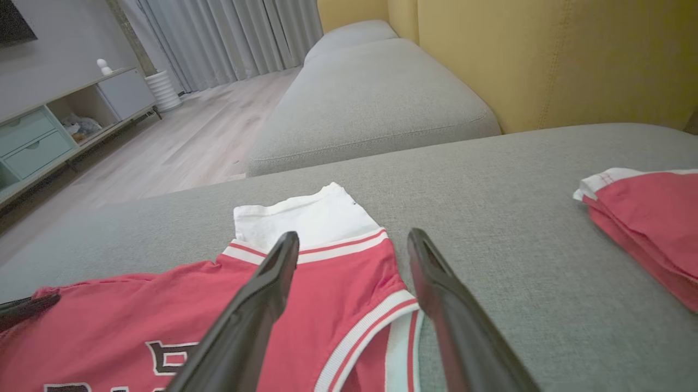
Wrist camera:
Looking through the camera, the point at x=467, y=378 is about 2.2 inches away.
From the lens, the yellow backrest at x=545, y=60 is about 16.6 inches away.
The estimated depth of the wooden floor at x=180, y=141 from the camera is 75.2 inches.
